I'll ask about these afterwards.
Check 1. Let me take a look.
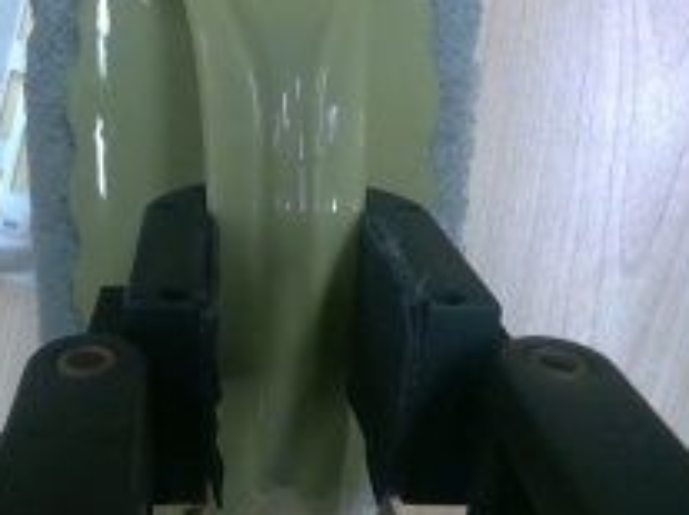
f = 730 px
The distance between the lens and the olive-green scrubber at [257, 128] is 3.7in.
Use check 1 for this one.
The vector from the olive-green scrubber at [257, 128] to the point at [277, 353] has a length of 1.2in.
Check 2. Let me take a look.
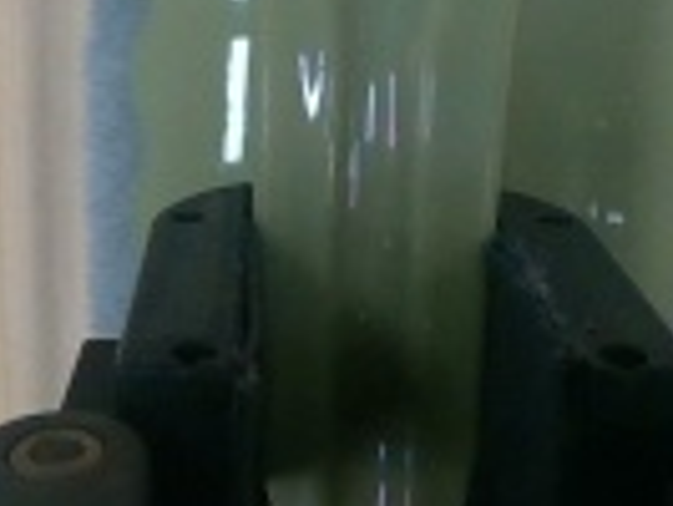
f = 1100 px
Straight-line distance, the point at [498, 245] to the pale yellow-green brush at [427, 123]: 0.5in.
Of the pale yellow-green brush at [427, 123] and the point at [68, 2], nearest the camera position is the pale yellow-green brush at [427, 123].
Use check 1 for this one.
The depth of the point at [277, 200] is 3.7in.
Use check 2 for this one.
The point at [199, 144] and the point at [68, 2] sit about 3.6in from each other.
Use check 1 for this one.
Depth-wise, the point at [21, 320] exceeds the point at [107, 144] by 4.6in.
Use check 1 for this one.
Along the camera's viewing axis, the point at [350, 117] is 3.8in out.
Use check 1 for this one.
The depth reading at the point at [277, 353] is 3.8in.
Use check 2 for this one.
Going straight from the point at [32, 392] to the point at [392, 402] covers 5.2in.
